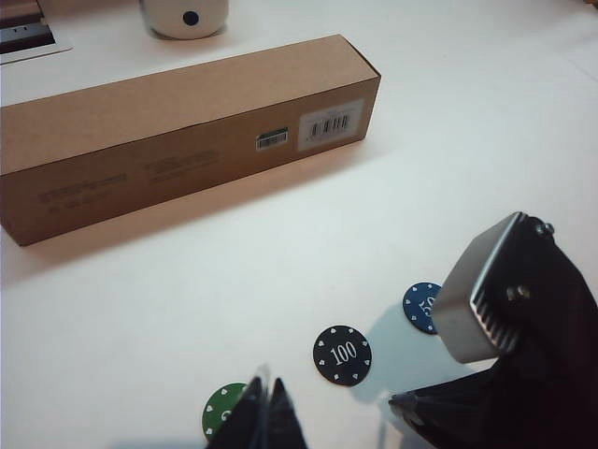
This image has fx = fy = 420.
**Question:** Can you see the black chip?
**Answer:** yes

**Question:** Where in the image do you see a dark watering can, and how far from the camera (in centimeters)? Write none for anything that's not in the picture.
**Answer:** none

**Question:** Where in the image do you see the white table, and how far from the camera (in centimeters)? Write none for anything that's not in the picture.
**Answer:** (x=486, y=121), 42.8 cm

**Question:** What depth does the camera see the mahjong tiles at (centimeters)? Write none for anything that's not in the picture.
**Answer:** none

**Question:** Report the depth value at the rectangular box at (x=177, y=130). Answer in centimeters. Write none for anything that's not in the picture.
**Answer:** Depth: 29.0 cm.

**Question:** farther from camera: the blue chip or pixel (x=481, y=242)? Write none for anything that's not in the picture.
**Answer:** My answer is the blue chip.

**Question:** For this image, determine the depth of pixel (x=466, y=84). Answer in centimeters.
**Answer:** It's about 45.8 cm away.

